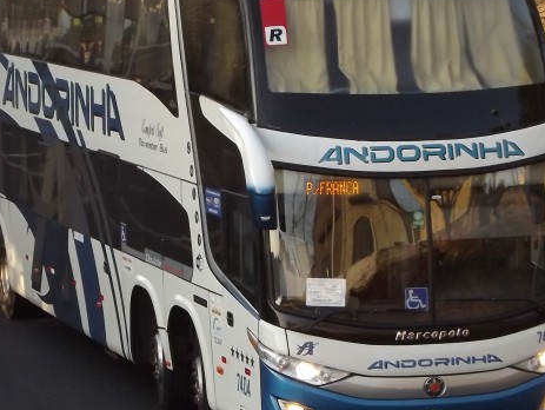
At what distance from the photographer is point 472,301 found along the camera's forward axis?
10.9 metres

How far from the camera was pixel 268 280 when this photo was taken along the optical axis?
10.9 meters

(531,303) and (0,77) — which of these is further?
(0,77)

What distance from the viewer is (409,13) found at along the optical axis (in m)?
11.4

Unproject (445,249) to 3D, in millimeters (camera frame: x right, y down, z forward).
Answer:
(1162, 296, 10860)

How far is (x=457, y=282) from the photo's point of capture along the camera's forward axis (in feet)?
35.7

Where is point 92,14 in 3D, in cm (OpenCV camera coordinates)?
(-167, -176, 1495)

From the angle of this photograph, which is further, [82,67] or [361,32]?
[82,67]

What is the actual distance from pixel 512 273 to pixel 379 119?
1394 mm

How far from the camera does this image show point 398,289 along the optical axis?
10806 millimetres

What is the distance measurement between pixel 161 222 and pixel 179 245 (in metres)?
0.50

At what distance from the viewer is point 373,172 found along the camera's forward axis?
35.3 ft

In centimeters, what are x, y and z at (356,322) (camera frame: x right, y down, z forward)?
(56, 78, 1080)

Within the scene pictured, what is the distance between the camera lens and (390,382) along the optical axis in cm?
1079

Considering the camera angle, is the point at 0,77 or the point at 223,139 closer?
the point at 223,139

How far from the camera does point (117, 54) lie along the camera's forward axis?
14258 millimetres

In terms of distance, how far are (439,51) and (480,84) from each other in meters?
0.37

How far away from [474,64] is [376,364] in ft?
7.43

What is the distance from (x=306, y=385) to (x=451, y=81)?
2.33 m

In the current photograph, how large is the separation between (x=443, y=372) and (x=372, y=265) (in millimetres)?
856

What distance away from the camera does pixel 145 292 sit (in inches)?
554
